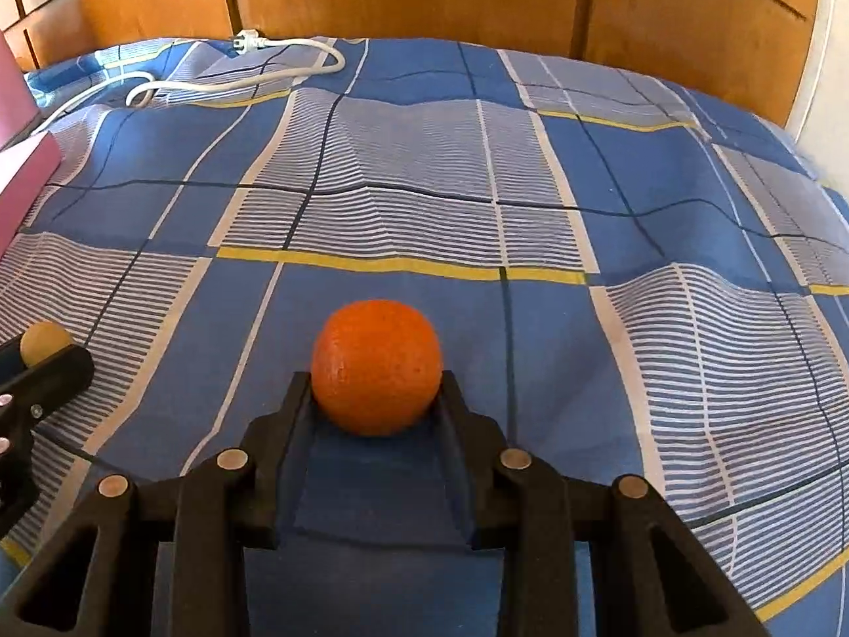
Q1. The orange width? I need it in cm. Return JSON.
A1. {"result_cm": 3.5}

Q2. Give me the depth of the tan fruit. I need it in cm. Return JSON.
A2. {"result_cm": 11.8}

